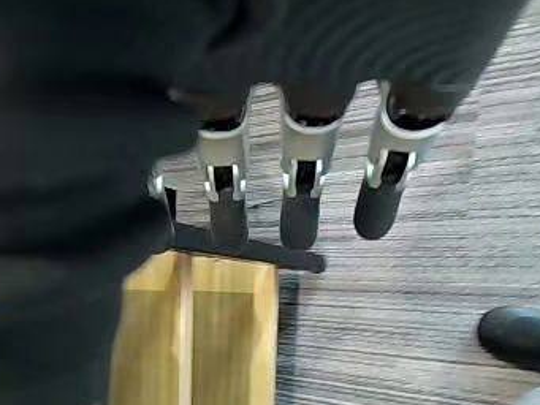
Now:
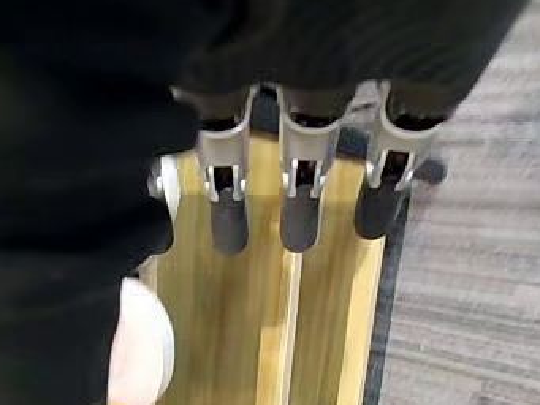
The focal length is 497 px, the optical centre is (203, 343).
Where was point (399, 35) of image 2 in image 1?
on the gripper
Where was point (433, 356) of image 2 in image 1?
out of view
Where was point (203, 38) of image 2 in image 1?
on the gripper
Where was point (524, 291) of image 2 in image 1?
[403, 364]
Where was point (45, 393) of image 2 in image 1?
on the gripper
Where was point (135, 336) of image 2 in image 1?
out of view
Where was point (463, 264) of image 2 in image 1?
[349, 343]
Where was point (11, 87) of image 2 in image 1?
on the gripper
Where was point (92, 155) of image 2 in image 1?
on the gripper
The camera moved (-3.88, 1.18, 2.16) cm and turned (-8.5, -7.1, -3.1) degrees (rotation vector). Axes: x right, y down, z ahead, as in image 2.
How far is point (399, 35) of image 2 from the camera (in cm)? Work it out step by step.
In image 1: it moves with the camera, so can't triangulate
Depth ≈ 6.7 cm
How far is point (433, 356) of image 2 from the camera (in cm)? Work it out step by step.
In image 1: out of view, so can't triangulate
Depth ≈ 65.5 cm
